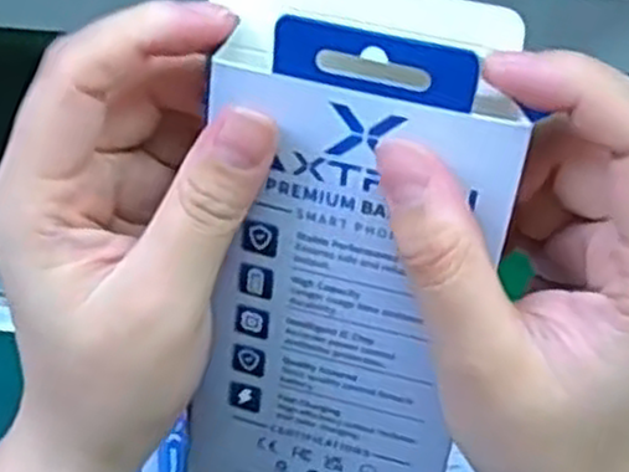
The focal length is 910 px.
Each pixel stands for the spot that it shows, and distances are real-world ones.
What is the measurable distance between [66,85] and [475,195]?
0.330ft

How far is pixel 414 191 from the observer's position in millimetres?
206

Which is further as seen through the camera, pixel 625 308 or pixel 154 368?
pixel 154 368

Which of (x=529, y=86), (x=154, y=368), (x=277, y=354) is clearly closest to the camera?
(x=529, y=86)

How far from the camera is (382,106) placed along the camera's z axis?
21.4 cm

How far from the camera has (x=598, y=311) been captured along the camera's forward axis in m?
0.21

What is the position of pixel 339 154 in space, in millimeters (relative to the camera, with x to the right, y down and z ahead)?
(6, -20, 223)

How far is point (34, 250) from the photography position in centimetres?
22.7

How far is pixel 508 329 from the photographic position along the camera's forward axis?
0.21 meters

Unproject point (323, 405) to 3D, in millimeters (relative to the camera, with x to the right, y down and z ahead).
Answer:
(3, 49, 262)

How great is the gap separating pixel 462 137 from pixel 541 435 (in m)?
0.07

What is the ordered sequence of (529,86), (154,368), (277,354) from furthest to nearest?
(277,354), (154,368), (529,86)

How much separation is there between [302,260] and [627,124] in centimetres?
9.0

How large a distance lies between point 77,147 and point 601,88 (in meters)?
0.12

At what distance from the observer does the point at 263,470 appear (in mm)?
278

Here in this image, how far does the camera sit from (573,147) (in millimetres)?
218

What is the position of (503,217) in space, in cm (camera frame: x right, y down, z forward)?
(4.6, -0.4, 22.0)

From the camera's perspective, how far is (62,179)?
0.740 feet

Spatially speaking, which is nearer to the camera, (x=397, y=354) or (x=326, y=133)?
(x=326, y=133)

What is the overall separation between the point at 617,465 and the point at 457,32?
0.369 ft

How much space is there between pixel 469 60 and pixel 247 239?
0.250 feet

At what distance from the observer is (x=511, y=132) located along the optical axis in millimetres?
211

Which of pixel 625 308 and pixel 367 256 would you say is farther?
pixel 367 256
